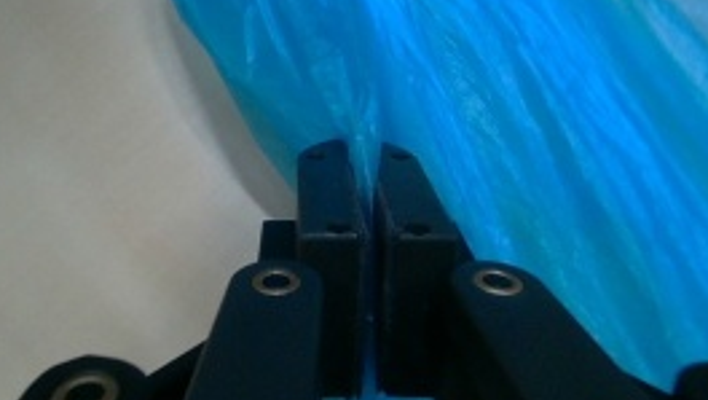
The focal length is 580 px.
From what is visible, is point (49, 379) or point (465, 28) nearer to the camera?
point (49, 379)

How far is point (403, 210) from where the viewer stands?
8.5 cm

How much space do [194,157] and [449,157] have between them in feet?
0.179

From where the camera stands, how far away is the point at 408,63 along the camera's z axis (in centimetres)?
12.6

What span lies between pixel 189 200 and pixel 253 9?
4.7 cm

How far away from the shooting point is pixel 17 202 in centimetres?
11.9

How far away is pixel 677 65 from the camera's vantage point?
129 mm

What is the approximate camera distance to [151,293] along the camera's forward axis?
0.373 ft

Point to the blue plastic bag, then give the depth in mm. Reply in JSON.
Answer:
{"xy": [559, 97], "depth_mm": 125}

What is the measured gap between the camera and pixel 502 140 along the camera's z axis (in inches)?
4.72

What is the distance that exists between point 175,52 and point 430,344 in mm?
93

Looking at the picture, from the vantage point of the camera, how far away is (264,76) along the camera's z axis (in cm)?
12.1

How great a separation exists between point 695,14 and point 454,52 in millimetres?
53

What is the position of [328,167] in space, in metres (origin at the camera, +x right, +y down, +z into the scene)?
(-0.004, -0.005, 0.097)

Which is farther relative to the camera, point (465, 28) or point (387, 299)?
point (465, 28)

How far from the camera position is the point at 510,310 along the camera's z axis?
71mm

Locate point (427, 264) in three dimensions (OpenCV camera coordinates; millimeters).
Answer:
(10, 8, 80)

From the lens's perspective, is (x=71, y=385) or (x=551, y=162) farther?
(x=551, y=162)
